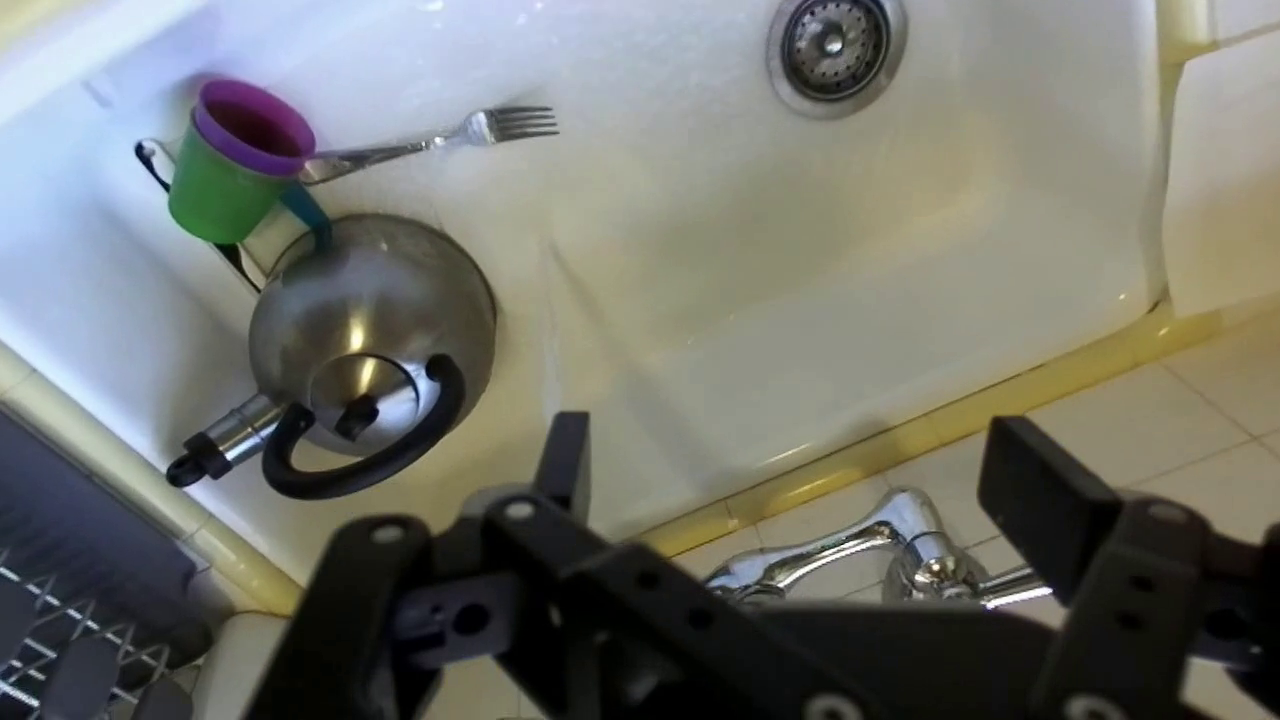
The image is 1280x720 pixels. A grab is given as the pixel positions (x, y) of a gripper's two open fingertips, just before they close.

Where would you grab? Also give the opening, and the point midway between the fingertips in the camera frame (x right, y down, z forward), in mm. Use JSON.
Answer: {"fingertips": [[182, 122], [308, 182]], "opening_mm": 86, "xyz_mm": [-285, -150, 525]}

